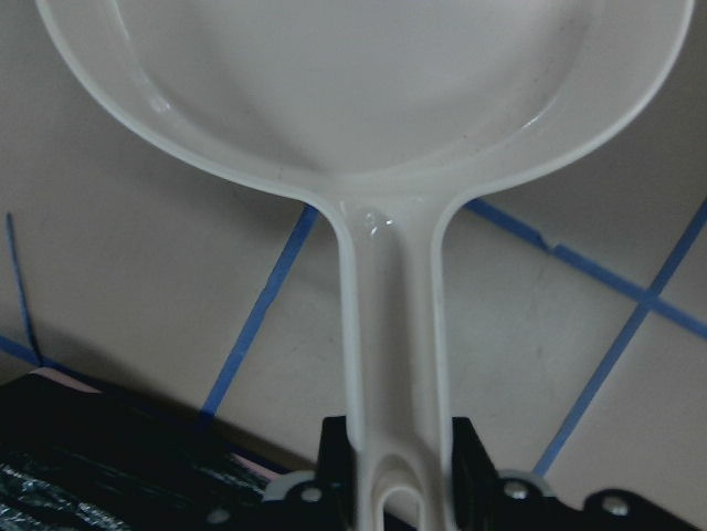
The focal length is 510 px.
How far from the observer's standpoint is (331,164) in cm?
21.4

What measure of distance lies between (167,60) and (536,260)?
0.261 meters

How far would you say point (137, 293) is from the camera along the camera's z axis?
34.7cm

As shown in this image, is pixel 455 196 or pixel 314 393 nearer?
pixel 455 196

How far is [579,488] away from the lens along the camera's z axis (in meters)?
0.383

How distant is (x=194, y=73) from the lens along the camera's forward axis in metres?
0.205

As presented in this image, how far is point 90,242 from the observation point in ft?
1.116

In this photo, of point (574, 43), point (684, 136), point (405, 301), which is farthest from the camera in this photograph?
point (684, 136)

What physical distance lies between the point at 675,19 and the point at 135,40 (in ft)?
0.631

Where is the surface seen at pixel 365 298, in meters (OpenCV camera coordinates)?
(0.003, 0.009, 0.157)

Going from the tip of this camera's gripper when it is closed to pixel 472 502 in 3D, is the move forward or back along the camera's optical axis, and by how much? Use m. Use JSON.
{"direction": "back", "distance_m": 0.037}

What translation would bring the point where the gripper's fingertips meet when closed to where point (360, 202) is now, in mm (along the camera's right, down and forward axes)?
(-11, -78, 2)

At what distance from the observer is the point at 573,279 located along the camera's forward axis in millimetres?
357

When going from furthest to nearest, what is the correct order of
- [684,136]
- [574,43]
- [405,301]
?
1. [684,136]
2. [574,43]
3. [405,301]

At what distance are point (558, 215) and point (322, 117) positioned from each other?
20.4 cm

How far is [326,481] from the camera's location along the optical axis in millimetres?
120

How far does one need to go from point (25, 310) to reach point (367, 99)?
28.1cm

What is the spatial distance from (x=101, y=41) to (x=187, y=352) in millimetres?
224

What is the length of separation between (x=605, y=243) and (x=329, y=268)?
0.627 ft

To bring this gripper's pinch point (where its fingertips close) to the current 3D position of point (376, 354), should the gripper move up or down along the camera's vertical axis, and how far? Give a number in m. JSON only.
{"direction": "up", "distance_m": 0.031}

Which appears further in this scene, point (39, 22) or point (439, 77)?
point (39, 22)

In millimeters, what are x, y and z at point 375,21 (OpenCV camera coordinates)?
(8, -103, 214)

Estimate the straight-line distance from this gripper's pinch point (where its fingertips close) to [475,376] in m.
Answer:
0.219

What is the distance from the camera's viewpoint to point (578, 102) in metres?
0.190

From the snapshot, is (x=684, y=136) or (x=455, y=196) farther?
(x=684, y=136)

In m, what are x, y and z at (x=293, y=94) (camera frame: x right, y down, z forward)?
(-0.026, -0.072, 0.214)

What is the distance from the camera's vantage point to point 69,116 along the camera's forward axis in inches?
12.84
